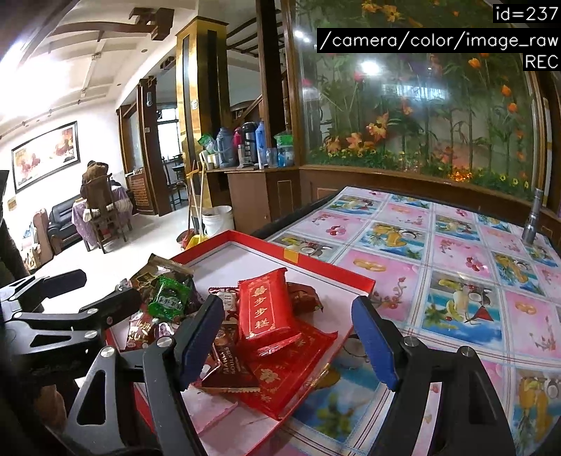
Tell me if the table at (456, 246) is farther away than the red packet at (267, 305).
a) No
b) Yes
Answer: b) Yes
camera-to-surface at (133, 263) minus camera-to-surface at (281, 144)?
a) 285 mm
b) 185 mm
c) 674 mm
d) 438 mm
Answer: d) 438 mm
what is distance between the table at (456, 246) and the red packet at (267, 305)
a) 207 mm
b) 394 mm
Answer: b) 394 mm
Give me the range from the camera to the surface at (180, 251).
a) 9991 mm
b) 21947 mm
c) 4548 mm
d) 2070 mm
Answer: d) 2070 mm
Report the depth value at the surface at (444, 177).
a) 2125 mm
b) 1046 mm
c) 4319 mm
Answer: b) 1046 mm
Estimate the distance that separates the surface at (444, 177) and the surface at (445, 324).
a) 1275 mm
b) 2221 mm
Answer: a) 1275 mm
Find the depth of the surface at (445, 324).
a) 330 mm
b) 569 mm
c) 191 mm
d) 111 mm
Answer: c) 191 mm
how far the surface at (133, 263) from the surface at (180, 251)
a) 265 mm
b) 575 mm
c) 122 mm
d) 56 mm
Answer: b) 575 mm
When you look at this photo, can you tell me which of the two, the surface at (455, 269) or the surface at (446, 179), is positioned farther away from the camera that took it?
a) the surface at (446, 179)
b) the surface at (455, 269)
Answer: a) the surface at (446, 179)
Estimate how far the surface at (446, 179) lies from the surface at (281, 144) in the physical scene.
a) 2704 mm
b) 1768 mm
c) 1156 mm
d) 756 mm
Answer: c) 1156 mm
